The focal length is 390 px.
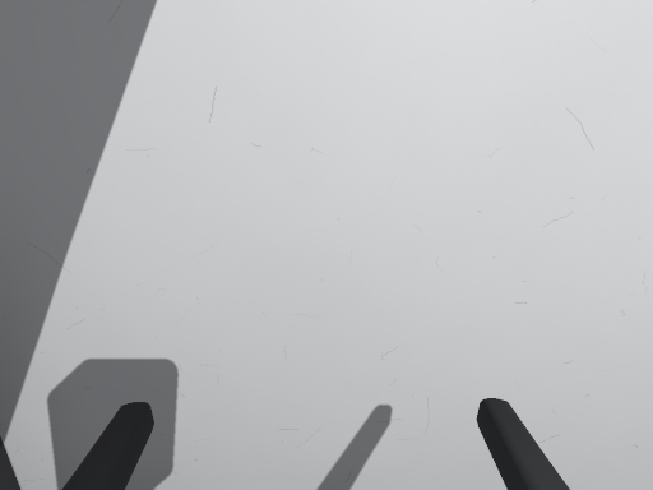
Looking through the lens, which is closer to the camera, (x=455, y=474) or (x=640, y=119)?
(x=640, y=119)

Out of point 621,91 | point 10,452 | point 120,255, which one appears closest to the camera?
point 621,91

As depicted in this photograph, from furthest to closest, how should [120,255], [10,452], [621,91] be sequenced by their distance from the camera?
[10,452]
[120,255]
[621,91]

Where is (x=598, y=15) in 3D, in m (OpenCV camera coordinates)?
(0.068, -0.057, 0.097)

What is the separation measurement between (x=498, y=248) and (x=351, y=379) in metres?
0.074

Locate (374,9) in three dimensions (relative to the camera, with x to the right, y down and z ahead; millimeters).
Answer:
(12, -58, 97)

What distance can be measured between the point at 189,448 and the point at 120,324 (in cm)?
7.0

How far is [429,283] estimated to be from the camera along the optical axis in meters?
0.133

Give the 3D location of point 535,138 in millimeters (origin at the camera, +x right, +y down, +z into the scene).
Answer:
(59, -30, 111)

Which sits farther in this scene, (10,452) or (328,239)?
(10,452)

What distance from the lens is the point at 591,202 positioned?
11.9 centimetres

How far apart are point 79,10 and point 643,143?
15.5cm

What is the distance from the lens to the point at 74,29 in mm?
99

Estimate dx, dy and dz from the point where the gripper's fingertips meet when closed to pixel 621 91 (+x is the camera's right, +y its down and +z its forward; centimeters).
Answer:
(8.2, -8.6, 0.0)

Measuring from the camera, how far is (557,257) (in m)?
0.128

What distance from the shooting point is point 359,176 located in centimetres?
11.6

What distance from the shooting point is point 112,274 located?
132mm

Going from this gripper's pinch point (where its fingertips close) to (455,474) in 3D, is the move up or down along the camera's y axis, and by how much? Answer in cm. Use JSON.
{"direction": "down", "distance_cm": 6.0}

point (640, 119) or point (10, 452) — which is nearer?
point (640, 119)

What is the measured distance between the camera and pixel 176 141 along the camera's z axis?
11.2 cm

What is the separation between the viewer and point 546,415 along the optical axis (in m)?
0.161

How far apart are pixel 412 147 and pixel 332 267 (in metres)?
0.046

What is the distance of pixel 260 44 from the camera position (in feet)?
0.329

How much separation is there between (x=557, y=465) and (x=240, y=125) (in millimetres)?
196

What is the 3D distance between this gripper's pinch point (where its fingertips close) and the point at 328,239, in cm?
5.1

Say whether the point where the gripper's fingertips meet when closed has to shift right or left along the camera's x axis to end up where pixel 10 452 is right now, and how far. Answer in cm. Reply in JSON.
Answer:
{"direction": "left", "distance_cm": 13.8}

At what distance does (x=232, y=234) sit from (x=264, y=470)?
4.70 inches
